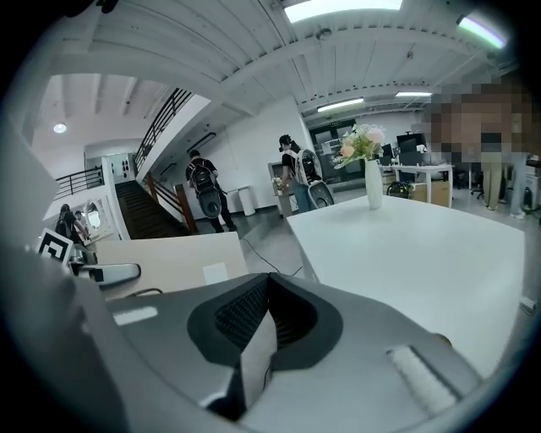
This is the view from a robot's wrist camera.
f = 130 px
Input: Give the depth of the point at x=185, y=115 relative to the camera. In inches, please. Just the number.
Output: 76.5
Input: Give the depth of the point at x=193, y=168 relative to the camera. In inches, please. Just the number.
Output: 73.2
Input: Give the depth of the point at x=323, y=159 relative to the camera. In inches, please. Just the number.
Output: 178.8
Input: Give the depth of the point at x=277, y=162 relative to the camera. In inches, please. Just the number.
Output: 89.7
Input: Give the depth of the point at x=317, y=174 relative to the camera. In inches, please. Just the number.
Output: 63.7
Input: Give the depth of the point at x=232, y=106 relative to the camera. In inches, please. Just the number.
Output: 91.4
